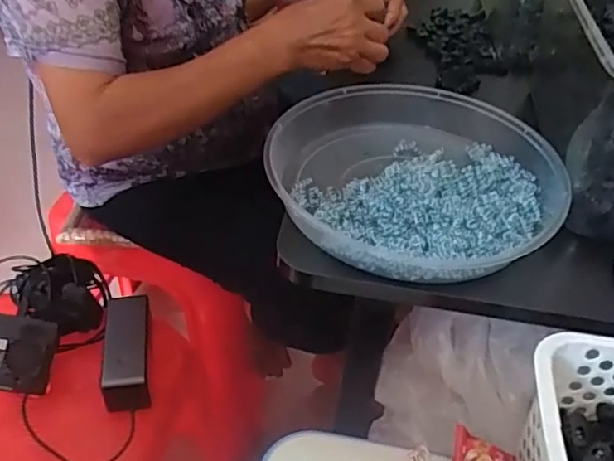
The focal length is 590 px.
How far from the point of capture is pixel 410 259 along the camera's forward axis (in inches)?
16.12

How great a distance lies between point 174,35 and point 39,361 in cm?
39.8

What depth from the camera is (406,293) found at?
0.435 meters

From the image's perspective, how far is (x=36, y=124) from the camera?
0.835m

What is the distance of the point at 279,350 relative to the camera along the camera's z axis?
108.7 centimetres

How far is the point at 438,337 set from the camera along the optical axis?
454 mm

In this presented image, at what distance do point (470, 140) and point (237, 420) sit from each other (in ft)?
2.226

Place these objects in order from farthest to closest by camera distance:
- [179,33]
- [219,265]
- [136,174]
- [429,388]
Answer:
1. [219,265]
2. [136,174]
3. [179,33]
4. [429,388]

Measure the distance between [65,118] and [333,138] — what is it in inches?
10.22

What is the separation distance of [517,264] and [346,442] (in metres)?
0.185

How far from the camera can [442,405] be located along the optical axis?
49.0cm

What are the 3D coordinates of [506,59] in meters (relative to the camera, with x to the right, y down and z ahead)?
(0.244, -0.210, 0.740)

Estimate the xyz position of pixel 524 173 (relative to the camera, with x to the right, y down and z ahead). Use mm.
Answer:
(184, -48, 514)

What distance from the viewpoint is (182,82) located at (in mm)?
581

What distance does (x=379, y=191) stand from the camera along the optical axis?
0.460 metres

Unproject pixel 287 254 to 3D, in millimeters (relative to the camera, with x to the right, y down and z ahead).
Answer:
(-15, 18, 452)

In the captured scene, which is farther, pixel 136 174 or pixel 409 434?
pixel 136 174

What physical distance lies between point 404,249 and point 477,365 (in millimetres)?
119

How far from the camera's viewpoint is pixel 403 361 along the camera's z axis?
508mm

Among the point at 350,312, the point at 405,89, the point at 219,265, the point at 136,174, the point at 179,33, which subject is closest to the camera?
the point at 405,89

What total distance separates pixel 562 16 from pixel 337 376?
0.792 m

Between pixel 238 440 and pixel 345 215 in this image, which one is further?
pixel 238 440

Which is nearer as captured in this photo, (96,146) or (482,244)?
(482,244)
